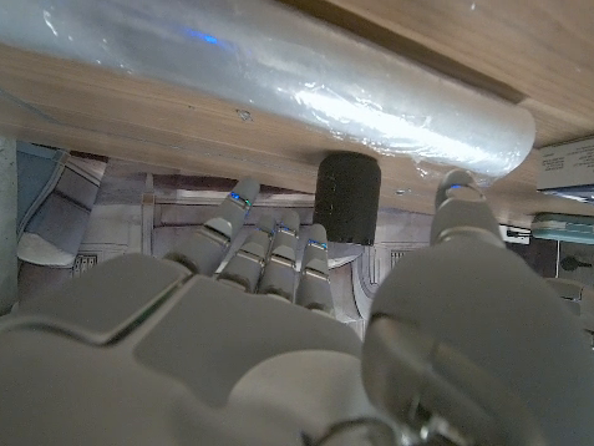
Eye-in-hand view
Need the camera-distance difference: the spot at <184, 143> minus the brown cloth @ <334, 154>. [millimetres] no brown cloth in view
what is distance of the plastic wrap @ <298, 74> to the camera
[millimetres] 136
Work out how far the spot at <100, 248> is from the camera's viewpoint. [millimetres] 671
